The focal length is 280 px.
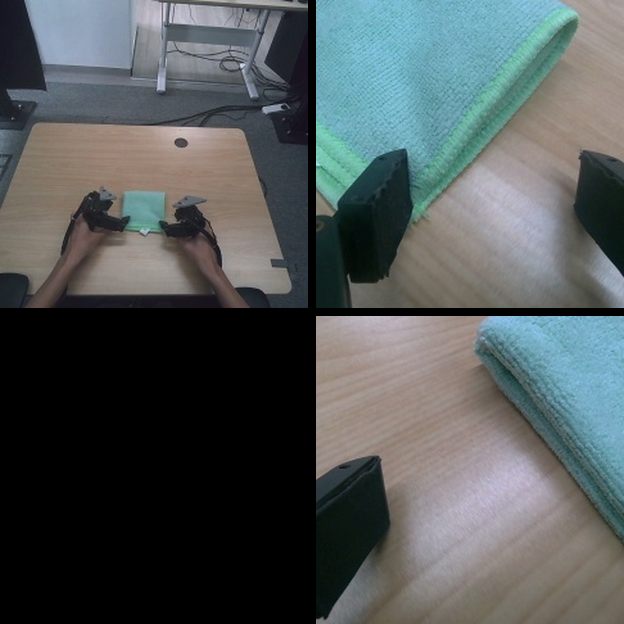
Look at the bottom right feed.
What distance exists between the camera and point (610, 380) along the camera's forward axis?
0.310 ft

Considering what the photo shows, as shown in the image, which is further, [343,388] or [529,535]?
[343,388]

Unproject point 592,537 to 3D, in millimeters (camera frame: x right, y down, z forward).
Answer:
(42, 23, 91)

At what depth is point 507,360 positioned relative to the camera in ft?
0.318

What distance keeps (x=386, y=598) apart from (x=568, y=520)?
6.4 cm

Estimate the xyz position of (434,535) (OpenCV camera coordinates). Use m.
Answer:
(-0.011, 0.022, 0.096)

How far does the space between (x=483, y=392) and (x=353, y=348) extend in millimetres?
63

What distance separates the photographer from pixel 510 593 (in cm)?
8.7

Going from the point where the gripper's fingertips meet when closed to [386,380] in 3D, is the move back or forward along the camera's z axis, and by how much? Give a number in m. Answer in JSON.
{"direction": "forward", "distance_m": 0.018}

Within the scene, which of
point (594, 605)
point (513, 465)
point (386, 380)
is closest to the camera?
point (594, 605)

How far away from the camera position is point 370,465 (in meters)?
0.082

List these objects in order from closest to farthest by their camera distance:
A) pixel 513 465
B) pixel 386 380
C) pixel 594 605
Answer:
1. pixel 594 605
2. pixel 513 465
3. pixel 386 380

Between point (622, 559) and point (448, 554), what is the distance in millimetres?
58

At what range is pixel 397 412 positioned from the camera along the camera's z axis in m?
0.117

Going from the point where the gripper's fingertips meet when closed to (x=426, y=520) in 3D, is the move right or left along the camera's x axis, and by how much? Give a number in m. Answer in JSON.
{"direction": "left", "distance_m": 0.033}

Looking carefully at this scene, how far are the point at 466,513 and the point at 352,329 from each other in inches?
4.13

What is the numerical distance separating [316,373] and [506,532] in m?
0.105

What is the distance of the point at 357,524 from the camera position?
74 millimetres

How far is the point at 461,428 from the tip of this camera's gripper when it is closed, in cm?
2.6

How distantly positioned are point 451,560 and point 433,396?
2.63 inches

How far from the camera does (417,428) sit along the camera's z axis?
114 millimetres

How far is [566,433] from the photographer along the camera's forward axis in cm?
8.8

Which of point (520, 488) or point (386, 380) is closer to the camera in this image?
point (520, 488)

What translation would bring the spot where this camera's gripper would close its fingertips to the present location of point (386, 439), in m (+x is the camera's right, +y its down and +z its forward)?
(-0.051, -0.007, 0.006)

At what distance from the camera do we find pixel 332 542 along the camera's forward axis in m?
0.066

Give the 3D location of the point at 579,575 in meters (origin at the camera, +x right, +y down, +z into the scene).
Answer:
(0.036, 0.035, 0.087)
